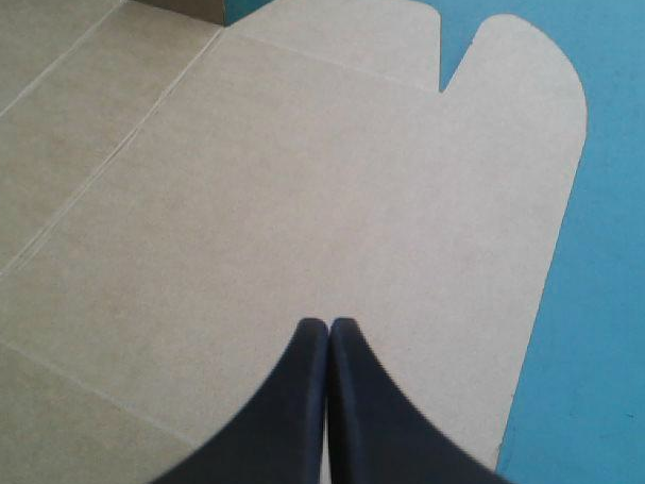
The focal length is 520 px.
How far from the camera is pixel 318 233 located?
31.7 cm

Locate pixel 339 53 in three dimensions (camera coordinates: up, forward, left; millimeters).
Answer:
(145, 399, -13)

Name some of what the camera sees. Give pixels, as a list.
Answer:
- box (176,0)

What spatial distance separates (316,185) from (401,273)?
0.080m

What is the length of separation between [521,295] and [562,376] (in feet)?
0.152

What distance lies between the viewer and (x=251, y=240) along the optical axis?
31.4 cm

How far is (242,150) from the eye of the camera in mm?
350

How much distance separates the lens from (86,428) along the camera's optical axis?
0.261 m

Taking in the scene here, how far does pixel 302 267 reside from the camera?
305 millimetres

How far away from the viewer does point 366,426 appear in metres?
0.078

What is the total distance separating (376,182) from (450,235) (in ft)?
0.190

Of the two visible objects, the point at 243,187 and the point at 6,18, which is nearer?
the point at 243,187

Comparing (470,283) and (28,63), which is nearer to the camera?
(470,283)

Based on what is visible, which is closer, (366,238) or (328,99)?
(366,238)

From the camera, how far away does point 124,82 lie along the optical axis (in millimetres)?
383

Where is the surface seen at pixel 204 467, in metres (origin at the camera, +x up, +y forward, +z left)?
(-0.027, 0.066, 0.014)

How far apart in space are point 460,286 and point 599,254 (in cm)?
8.6

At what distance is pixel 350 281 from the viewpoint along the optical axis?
301 millimetres
